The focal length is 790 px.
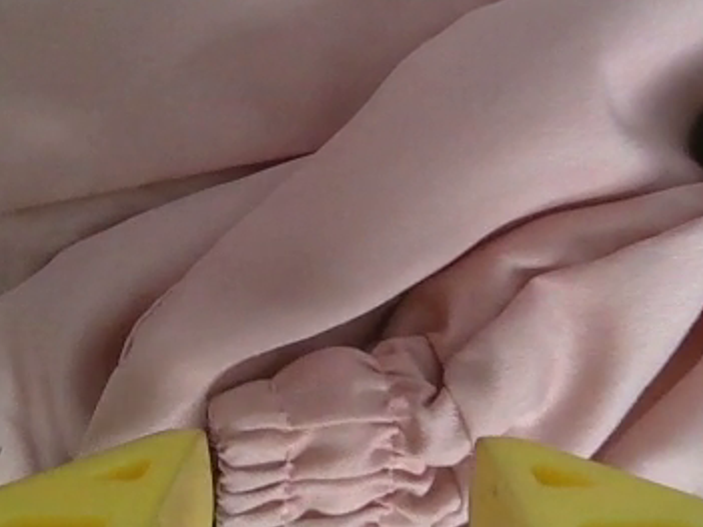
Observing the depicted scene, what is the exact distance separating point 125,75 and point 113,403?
0.185 ft

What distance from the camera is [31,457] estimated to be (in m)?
0.126

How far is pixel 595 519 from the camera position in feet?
0.243

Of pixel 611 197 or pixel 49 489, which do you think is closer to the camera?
pixel 49 489

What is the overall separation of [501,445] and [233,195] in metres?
0.072

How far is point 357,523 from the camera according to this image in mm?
134

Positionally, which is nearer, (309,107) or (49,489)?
(49,489)

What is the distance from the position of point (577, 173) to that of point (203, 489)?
0.094m

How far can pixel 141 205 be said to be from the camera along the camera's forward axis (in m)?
0.143

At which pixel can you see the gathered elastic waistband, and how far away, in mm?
(319, 467), 126 mm

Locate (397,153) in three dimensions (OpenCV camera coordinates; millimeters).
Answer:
(8, -19, 136)

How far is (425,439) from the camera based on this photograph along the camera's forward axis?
0.133m

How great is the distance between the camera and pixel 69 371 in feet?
0.412

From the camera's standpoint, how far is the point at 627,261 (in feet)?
0.493

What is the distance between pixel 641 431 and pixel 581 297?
41mm

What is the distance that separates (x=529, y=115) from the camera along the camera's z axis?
0.462ft

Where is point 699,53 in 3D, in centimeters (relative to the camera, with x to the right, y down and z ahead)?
(7.5, -4.5, 16.6)

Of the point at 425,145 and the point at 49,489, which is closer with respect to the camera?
the point at 49,489
